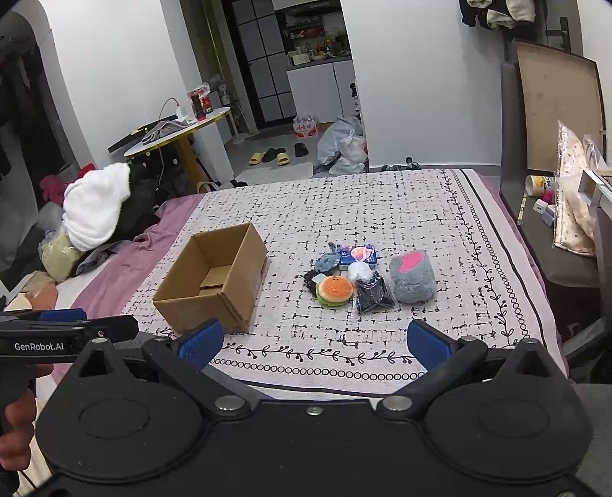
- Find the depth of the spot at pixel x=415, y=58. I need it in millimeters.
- 1248 millimeters
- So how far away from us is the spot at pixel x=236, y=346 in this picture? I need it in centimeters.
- 44.3 centimeters
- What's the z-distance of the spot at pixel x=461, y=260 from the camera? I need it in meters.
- 0.490 meters
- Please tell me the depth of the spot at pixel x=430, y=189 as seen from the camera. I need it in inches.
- 27.6 inches
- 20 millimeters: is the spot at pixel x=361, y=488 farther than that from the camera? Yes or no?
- yes
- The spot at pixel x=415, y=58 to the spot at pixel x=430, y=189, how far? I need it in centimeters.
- 109.7 centimeters
